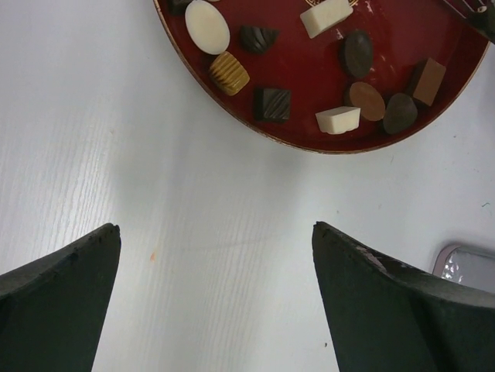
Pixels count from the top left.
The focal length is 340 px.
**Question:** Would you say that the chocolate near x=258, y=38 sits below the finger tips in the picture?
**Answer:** no

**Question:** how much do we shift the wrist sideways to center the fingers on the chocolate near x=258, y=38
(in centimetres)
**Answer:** right 3.2

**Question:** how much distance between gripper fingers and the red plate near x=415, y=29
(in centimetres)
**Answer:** 27.6

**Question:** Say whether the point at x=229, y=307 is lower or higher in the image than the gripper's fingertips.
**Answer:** lower

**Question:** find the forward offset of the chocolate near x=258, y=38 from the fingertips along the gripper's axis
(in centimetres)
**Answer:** 15.7

